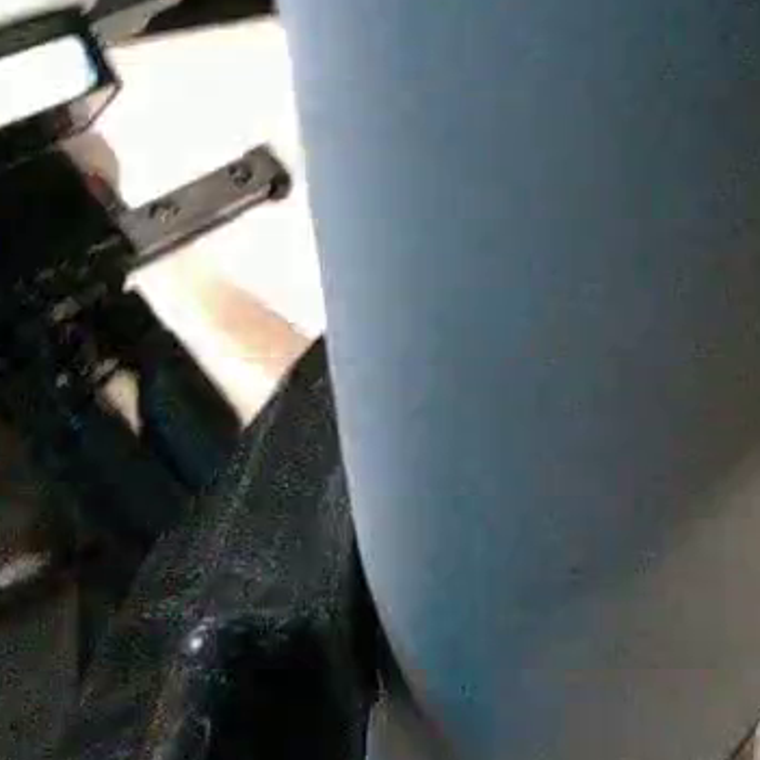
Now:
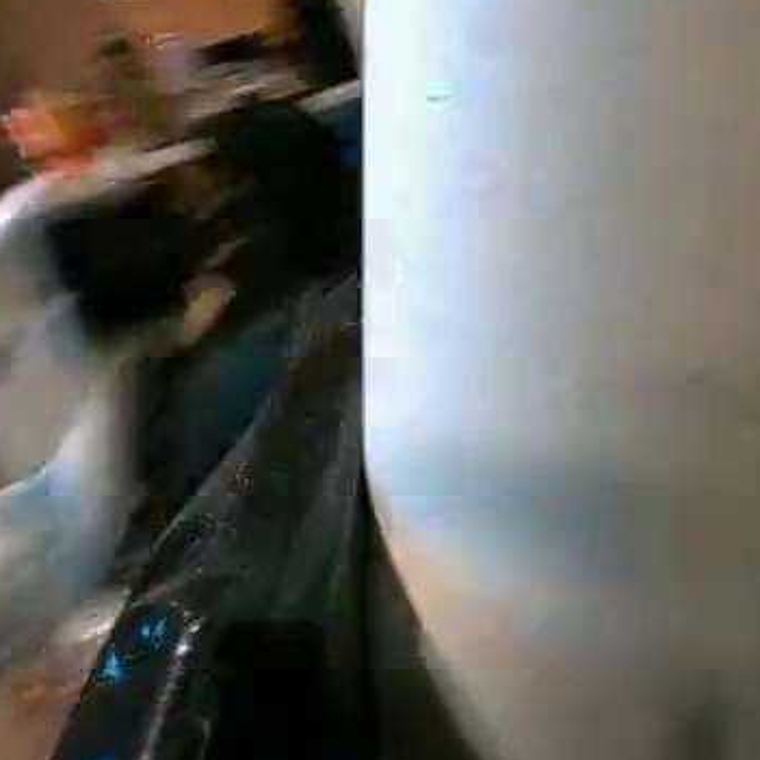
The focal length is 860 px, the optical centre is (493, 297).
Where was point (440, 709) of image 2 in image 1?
moved
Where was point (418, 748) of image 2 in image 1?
moved
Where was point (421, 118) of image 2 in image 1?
moved
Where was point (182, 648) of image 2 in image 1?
on the gripper
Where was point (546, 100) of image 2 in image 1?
moved
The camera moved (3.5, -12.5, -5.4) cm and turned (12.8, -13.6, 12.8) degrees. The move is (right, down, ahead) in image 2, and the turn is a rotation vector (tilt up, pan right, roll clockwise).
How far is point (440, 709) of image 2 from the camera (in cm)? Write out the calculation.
Same point in image 1: it moved, so can't triangulate
Depth by eye ~ 7.5 cm
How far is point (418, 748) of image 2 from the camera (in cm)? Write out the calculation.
Same point in image 1: it moved, so can't triangulate
Depth by eye ~ 7.7 cm
